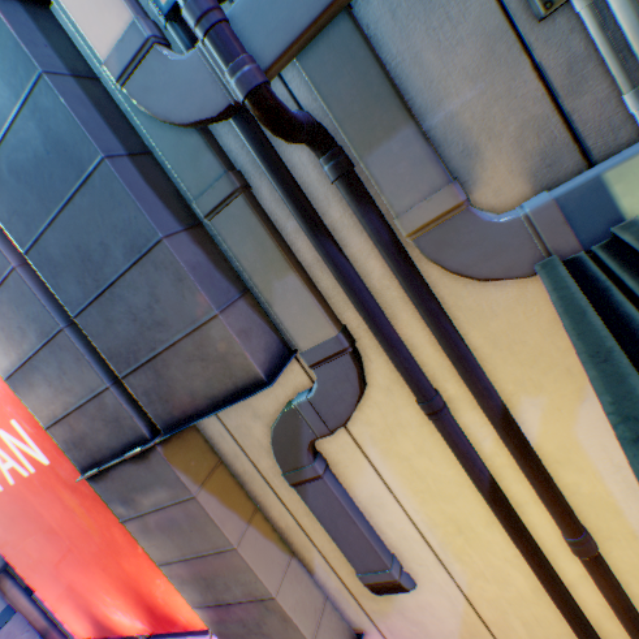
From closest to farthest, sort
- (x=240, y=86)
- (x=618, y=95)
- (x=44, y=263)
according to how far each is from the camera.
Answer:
(x=240, y=86) → (x=618, y=95) → (x=44, y=263)

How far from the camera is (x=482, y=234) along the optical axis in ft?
6.38

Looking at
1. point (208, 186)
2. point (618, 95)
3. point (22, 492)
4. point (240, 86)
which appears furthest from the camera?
point (22, 492)

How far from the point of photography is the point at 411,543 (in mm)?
3141

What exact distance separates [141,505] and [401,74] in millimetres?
3430

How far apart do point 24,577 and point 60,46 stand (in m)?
6.86

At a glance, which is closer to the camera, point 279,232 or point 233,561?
point 279,232

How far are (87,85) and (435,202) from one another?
1997 mm

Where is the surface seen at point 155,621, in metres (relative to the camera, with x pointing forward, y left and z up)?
(4.44, 1.79, -3.27)

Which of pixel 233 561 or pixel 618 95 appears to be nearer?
pixel 618 95

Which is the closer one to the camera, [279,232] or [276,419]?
[279,232]

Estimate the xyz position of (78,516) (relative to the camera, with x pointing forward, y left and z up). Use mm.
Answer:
(4076, 2449, -1992)

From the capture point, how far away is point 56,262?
247 cm

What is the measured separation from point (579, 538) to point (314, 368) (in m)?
1.73

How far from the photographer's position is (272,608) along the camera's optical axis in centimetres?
322

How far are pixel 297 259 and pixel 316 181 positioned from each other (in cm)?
45

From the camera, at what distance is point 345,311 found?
254 centimetres

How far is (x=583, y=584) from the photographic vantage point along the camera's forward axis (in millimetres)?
2826

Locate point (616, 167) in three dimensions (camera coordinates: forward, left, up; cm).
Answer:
(171, -115, 59)

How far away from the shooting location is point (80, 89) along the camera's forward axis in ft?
7.04

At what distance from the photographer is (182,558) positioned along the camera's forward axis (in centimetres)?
334

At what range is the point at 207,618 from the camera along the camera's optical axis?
11.8 ft

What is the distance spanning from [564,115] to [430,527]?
2.63 meters
